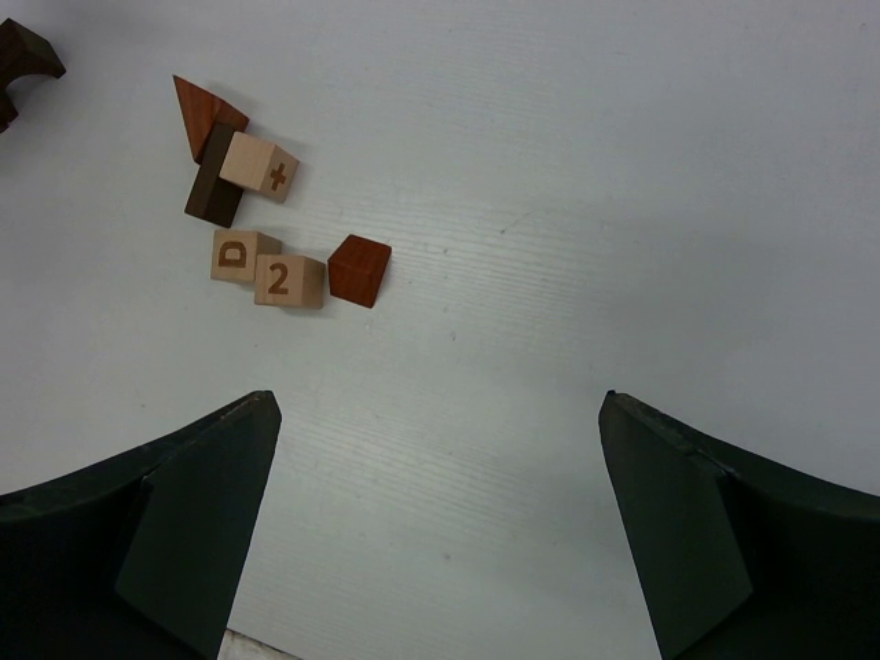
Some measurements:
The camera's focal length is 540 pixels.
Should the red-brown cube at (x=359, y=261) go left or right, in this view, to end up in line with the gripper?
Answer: right
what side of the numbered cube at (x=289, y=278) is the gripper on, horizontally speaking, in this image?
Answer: right
